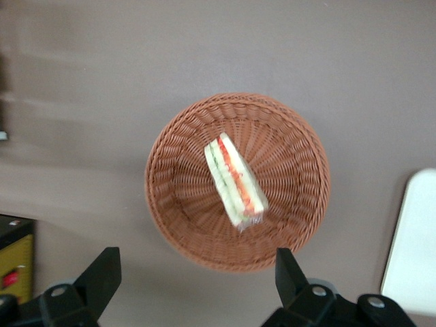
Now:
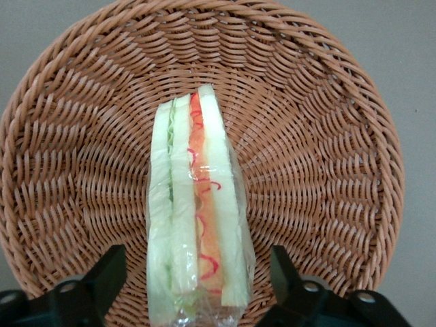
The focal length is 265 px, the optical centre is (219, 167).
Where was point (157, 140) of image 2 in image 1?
[211, 164]
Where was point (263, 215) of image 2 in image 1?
[268, 181]
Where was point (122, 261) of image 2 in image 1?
on the gripper
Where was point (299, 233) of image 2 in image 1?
[289, 185]
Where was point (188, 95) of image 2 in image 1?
[216, 139]
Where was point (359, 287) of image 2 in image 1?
[320, 199]
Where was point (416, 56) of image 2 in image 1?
[318, 80]
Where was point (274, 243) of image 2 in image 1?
[278, 193]
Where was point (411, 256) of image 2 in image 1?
[355, 179]
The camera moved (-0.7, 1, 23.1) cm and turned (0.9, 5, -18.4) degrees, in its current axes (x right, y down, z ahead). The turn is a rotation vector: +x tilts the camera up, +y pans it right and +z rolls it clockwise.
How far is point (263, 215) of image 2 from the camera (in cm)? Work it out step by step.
Same point in image 1: (268, 181)
Lens distortion: small
Without the rotation = (268, 181) rotated by (-0.9, -5, 18.4) degrees = (237, 196)
Disparity in x = 237 - 263 = -26 px
Pixels from centre = 237 - 219 = 18 px
Depth = (focal length × move right - pixels from centre × move ahead) / disparity = (265 × (-0.7) - 18 × 23.1) / (-26) = (-185.5 - 415.8) / (-26) = -601.3 / (-26) = 23.1 cm
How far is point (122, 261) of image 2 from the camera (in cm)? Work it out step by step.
Same point in image 1: it moves with the camera, so can't triangulate
Depth ≈ 14.5 cm
